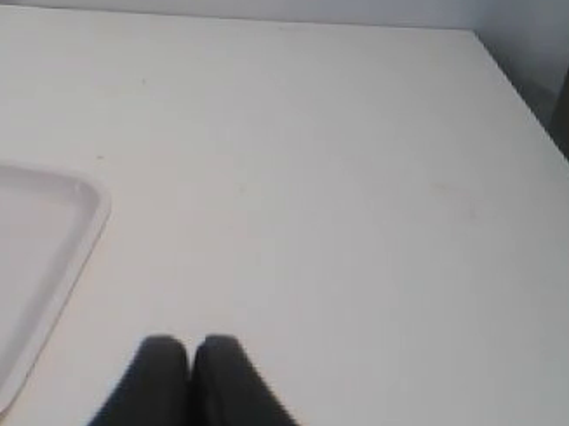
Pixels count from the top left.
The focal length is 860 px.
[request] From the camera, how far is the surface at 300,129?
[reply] 56.2 centimeters
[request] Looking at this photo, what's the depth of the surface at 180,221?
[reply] 45.6 centimeters
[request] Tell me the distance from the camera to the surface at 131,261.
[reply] 42.2 centimeters
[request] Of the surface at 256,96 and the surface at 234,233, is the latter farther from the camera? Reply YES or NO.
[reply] NO
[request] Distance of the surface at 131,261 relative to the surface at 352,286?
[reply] 11.0 centimeters
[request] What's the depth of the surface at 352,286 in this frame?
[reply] 43.2 centimeters
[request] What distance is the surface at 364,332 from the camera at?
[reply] 40.3 centimeters
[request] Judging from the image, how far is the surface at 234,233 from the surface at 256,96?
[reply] 16.8 centimeters
